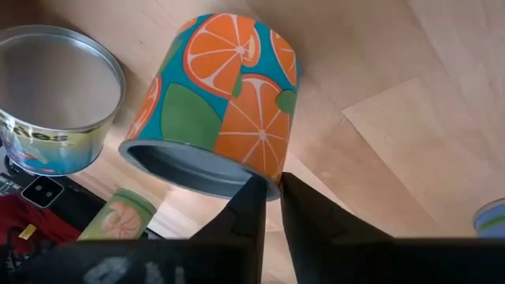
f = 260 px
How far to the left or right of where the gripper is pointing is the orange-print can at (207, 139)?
The left/right displacement of the orange-print can at (207, 139) relative to the tool tip is 0.9in left.
